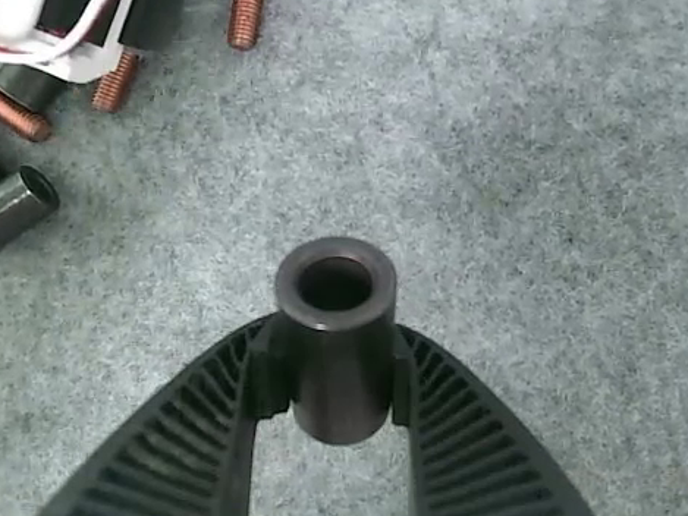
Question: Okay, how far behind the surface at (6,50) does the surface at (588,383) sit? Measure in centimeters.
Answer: The gap is 4.8 cm.

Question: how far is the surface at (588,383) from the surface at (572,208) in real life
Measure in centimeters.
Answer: That's roughly 5.6 cm.

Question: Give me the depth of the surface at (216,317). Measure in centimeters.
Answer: Estimated at 22.7 cm.

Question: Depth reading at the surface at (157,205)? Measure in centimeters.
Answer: Roughly 23.2 cm.

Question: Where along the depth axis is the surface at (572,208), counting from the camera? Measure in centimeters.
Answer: Maybe 21.4 cm.

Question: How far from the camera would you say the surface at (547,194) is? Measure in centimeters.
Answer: 21.5 cm, roughly.

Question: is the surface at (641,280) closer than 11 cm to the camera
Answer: No

